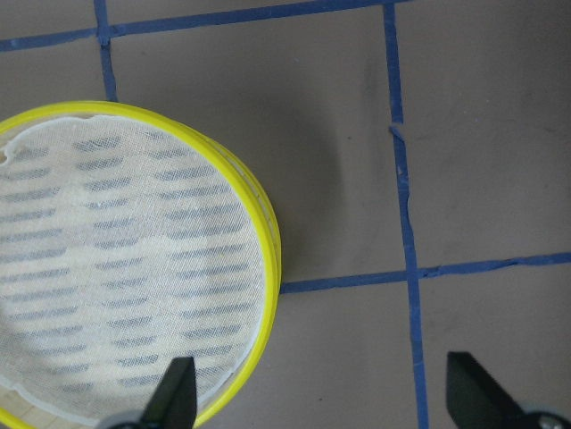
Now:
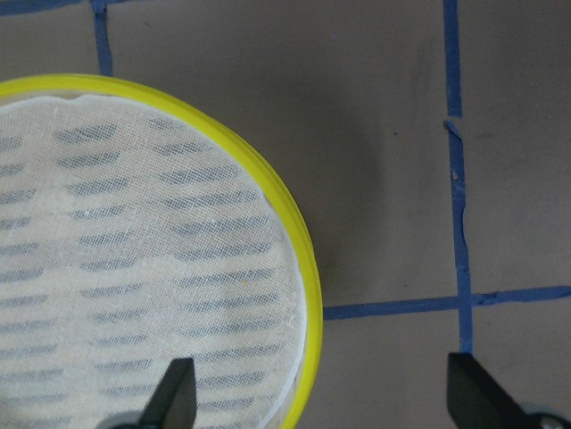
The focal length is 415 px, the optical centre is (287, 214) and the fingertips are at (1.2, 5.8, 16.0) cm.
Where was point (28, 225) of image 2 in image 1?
[54, 215]
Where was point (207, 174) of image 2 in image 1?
[190, 173]
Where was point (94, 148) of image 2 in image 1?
[103, 155]
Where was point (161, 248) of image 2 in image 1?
[156, 230]
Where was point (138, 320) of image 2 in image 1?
[140, 286]
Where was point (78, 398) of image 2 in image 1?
[94, 348]
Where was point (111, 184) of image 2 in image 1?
[117, 182]
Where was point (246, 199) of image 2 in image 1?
[221, 191]
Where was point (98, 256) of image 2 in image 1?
[108, 237]
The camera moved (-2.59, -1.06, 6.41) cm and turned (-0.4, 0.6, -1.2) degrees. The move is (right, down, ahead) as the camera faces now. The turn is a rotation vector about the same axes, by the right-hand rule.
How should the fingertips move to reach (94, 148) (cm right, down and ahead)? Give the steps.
Same point in image 1: (103, 155)
Lens distortion: small
Corrected for the turn = (103, 155) rotated by (0.4, -0.6, 1.2) degrees = (99, 148)
Parallax in x = 99 − 94 = 5 px, too small to triangulate
Depth ≈ 21.1 cm
Right of the camera = (x − centre x) × depth / focal length = (94 − 287) × 21.1 / 415 = -9.8 cm
Down from the camera = (y − centre y) × depth / focal length = (148 − 214) × 21.1 / 415 = -3.4 cm
Offset = (right, down, depth) − fingertips = (-9.8, -3.4, 21.1) − (1.2, 5.8, 16.0) = (-11.0, -9.2, 5.1) cm
Between the fingers? no
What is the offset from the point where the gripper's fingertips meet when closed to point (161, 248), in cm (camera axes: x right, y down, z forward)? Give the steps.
Same point in image 1: (156, 230)
Lens distortion: small
Corrected for the turn = (156, 230) rotated by (0.4, -0.6, 1.2) degrees = (151, 224)
Parallax in y = 224 − 248 = -24 px
Pixels from centre = 224 − 214 = 10 px
Depth = (focal length × move down − pixels from centre × move ahead) / parallax = (415 × (-1.06) − 10 × 6.41) / (-24) = (-439.9 − 64.1) / (-24) = -504 / (-24) = 21.0 cm
Right of the camera = (x − centre x) × depth / focal length = (161 − 287) × 21.0 / 415 = -6.4 cm
Down from the camera = (y − centre y) × depth / focal length = (248 − 214) × 21.0 / 415 = 1.7 cm
Offset = (right, down, depth) − fingertips = (-6.4, 1.7, 21.0) − (1.2, 5.8, 16.0) = (-7.6, -4.1, 5.0) cm
Between the fingers? no
